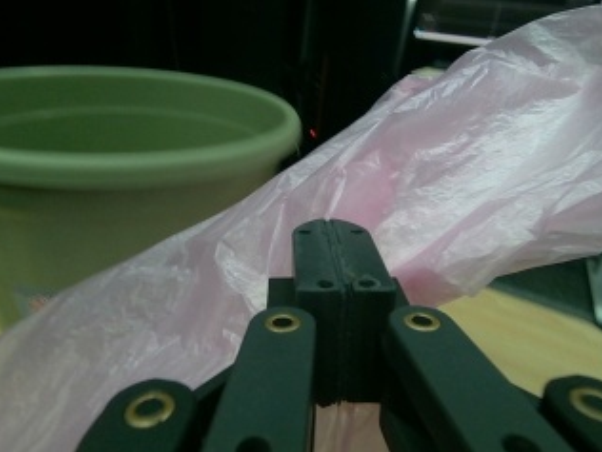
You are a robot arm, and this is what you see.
Find the depth of the spot at (498, 23).
1: 1.617 m
2: 4.034 m
3: 2.554 m
4: 1.024 m
=> 1: 1.617 m
Report the depth value at the spot at (105, 174).
1: 0.020 m
2: 0.084 m
3: 0.041 m
4: 0.172 m
=> 4: 0.172 m
distance the spot at (311, 136) and the spot at (498, 23)
1: 0.518 m
2: 0.953 m
=> 2: 0.953 m
Give me the depth of the spot at (126, 113).
1: 0.341 m
2: 0.539 m
=> 1: 0.341 m
Estimate the distance from the camera to the spot at (311, 136).
1: 1.097 m
2: 0.558 m
3: 2.157 m
=> 3: 2.157 m
